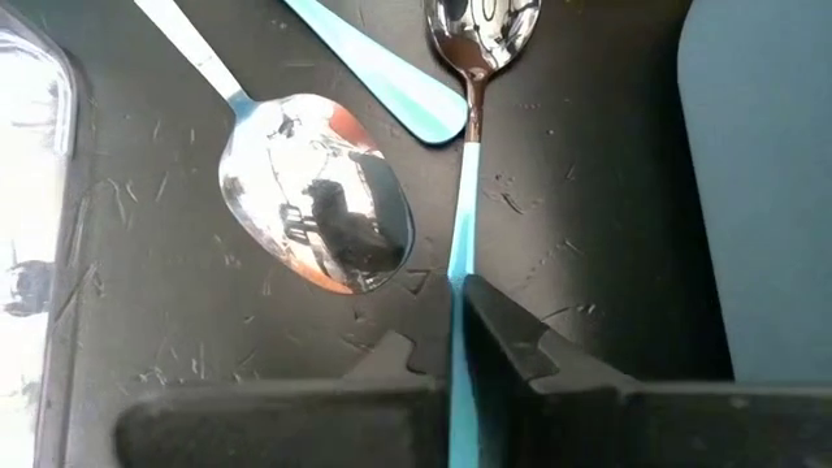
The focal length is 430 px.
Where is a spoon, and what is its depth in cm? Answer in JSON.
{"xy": [313, 195], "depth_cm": 11.8}
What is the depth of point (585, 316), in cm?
11.3
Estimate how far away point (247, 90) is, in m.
0.129
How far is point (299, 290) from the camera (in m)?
0.117
